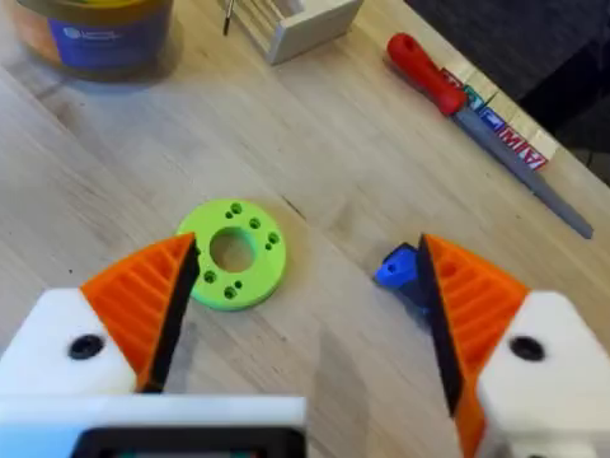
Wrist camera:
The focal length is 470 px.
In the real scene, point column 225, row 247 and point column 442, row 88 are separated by 297 mm, point to point.
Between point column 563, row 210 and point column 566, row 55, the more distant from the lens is point column 566, row 55.
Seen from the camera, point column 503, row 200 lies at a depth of 497 mm.
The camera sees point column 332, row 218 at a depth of 422 mm.
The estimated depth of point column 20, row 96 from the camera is 369 mm.
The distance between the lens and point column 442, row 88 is 500 mm.
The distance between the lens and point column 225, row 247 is 374 mm.
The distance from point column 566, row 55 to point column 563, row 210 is 2053 mm.
